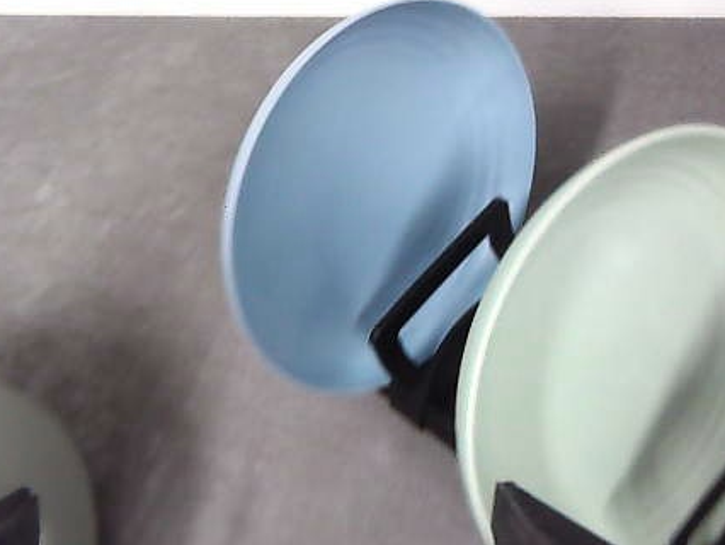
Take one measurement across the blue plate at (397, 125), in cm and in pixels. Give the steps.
Physical size ≈ 19.3 cm
Edges: (247, 333), (499, 29)
Size in pixels = √((499 − 247)² + (333 − 29)²) = 395 px
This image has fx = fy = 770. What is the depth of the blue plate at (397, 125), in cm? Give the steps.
Distance from the camera = focal length × physical size / size in pixels = 770 × 19.3 / 395 = 37.6 cm
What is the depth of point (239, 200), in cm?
33.9
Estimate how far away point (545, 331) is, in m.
0.32
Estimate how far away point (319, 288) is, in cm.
40.8
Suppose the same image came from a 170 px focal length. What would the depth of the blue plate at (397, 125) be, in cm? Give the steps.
Distance from the camera = focal length × physical size / size in pixels = 170 × 19.3 / 395 = 8.3 cm
